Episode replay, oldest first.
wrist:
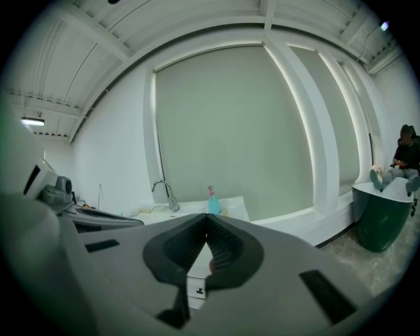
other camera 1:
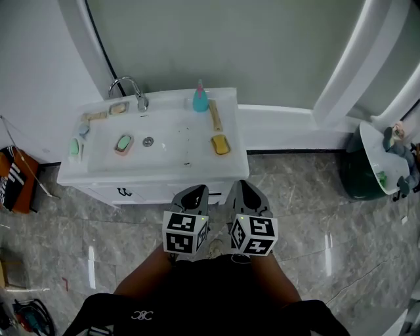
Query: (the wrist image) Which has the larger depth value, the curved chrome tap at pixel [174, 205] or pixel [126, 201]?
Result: Pixel [126, 201].
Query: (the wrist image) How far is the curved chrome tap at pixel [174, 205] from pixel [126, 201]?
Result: Approximately 75.9 cm.
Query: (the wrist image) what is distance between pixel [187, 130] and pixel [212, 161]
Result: Somewhere around 38.4 cm.
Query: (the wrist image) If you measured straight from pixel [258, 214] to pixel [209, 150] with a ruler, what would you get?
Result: approx 76.2 cm
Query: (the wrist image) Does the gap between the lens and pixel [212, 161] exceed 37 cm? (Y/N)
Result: Y
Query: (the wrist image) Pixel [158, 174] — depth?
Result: Its depth is about 95.0 cm.
